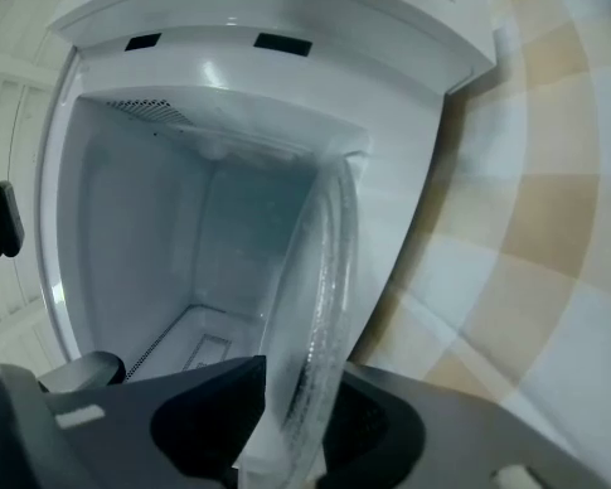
<question>Which is farther away in this picture, point (189, 256) or point (436, 369)? Format: JSON</question>
<answer>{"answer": "point (189, 256)"}</answer>
<question>Determine whether point (447, 348) is positioned at a distance of less than 30 mm from the camera. Format: JSON</question>
<answer>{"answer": false}</answer>
<question>the depth at point (212, 246) (mm)? A rough figure will do. Format: JSON</question>
<answer>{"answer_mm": 326}</answer>
<question>the depth at point (389, 193) (mm)? A rough figure will do. Format: JSON</question>
<answer>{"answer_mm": 82}</answer>
<question>How far away from the viewer does point (158, 192) sit (mm)? A rough figure will do. Format: JSON</question>
<answer>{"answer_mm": 191}</answer>
<question>how far away is point (156, 276) from the camera in this shot
Answer in mm. A rough figure will do. Format: JSON</question>
<answer>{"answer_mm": 232}</answer>
<question>What's the spatial distance between point (158, 192) and point (156, 276) (mm)? A rough figure will do. Format: JSON</question>
<answer>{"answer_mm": 126}</answer>
<question>Distance from point (389, 193) to point (447, 348) (mm)? A rough figure will do. Format: JSON</question>
<answer>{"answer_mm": 71}</answer>
